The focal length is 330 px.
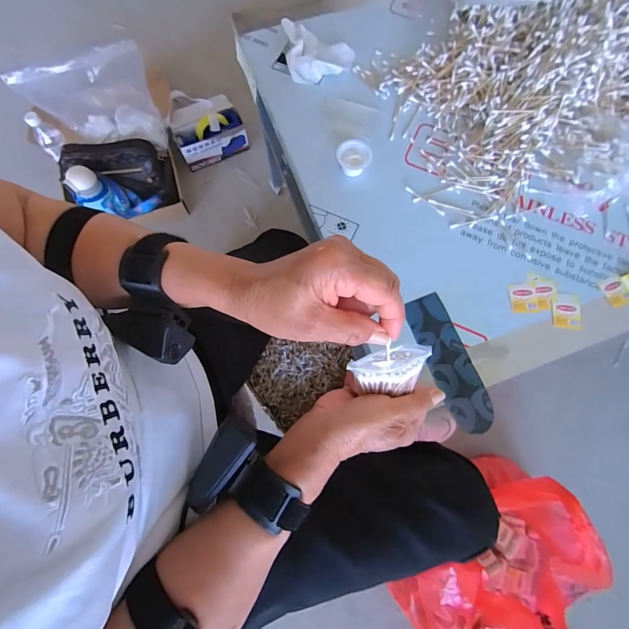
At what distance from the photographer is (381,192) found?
52.3 centimetres

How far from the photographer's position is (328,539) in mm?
349

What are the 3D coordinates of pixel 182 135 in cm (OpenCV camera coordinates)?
(-39.6, -53.4, 97.3)

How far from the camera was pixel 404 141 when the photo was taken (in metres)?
0.538

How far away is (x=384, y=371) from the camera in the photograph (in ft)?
0.830

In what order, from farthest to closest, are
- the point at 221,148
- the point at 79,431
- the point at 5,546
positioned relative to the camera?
the point at 221,148 → the point at 79,431 → the point at 5,546

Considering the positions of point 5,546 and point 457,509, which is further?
point 457,509

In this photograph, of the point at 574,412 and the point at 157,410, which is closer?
the point at 157,410

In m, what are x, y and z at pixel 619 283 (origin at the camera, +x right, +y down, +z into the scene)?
(0.447, -0.045, 0.477)

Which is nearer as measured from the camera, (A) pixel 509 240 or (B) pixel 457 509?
(B) pixel 457 509

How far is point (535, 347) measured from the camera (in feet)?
1.499

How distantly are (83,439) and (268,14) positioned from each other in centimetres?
77.8

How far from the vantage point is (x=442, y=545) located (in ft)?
1.156

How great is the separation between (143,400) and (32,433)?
0.342 feet

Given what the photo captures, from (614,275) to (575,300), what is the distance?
77 millimetres

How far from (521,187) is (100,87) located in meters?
0.941

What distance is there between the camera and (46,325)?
164 mm

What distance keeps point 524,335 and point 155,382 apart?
0.471 metres

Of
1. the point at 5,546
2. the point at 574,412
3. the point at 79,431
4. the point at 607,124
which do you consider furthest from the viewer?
the point at 574,412

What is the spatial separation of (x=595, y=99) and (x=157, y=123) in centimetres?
100.3

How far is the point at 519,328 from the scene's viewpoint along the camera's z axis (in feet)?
1.518

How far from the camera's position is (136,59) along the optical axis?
2.415ft

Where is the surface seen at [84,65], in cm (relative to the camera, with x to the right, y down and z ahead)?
(-52.1, -56.3, 73.6)
